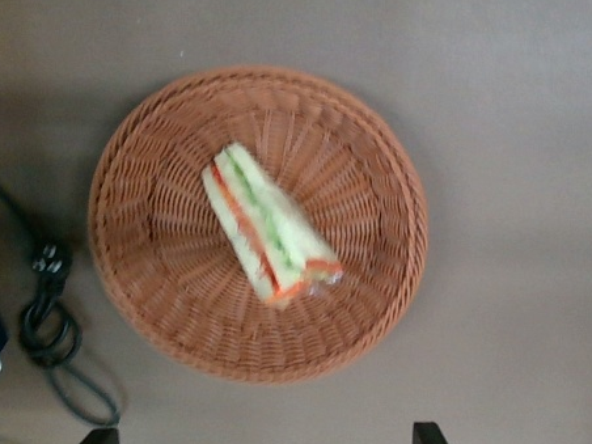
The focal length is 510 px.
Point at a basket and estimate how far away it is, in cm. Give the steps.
Location: (152, 279)
Opposite edges: (89, 225), (427, 225)
Apparent size = 427 - 89 = 338 px
Actual size ≈ 29.6 cm
Distance from the camera = focal length · actual size / apparent size = 510 · 29.6 / 338 = 44.7 cm
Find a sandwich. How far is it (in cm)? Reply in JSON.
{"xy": [267, 224], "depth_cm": 40.3}
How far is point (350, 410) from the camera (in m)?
0.579
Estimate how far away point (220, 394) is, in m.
0.566
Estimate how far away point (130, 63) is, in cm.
44.1
